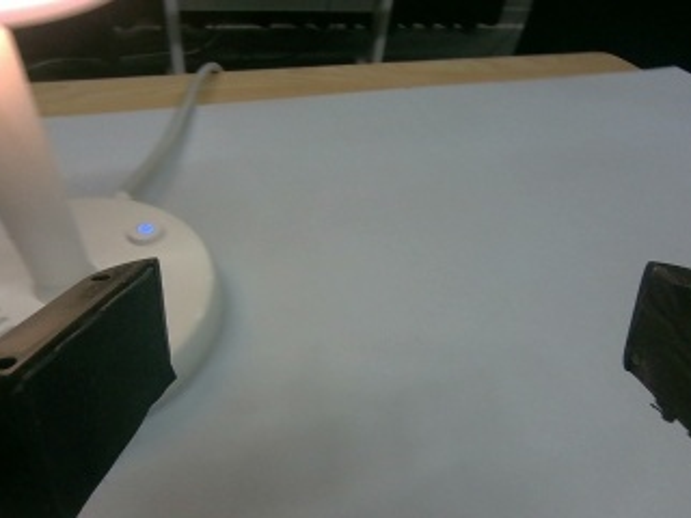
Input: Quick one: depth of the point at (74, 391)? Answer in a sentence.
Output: The estimated depth of the point at (74, 391) from the camera is 6.6 centimeters.
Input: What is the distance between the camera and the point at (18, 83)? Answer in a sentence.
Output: The range from the camera to the point at (18, 83) is 13.2 centimeters.
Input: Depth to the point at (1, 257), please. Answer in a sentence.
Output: Judging by eye, the point at (1, 257) is 19.8 centimeters from the camera.
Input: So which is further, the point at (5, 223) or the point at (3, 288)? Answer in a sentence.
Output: Seen from the camera, of the point at (5, 223) and the point at (3, 288) the further one is the point at (3, 288).
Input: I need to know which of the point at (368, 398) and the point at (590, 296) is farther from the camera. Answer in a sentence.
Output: Between the point at (590, 296) and the point at (368, 398), the one that lies farther from the camera is the point at (590, 296).
